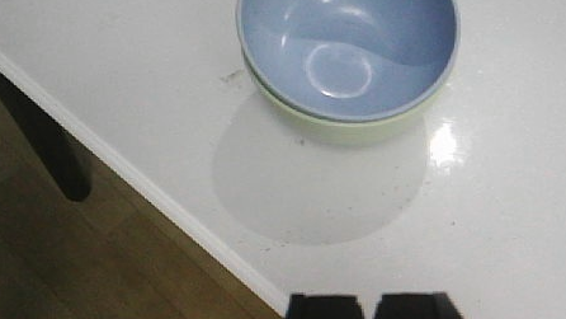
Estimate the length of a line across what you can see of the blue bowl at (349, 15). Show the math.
Actual size ≈ 13.3 cm
Edge pixels: (237, 24), (457, 24)
Apparent size = 457 - 237 = 220 px
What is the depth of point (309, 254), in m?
0.38
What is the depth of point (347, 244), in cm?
38.2
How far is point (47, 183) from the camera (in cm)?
122.8
